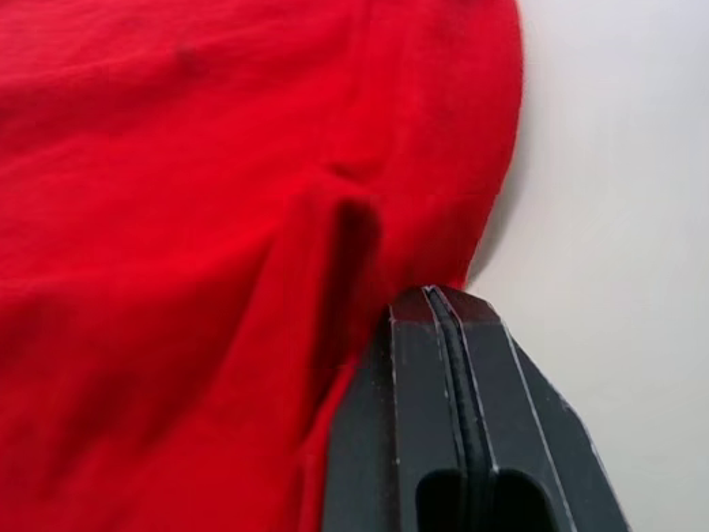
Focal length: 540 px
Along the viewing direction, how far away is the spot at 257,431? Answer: 3in
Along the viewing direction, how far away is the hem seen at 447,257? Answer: 4in
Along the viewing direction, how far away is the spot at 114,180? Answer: 6in
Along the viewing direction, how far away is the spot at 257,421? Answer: 3in
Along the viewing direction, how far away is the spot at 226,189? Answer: 5in
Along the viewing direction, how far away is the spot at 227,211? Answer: 5in
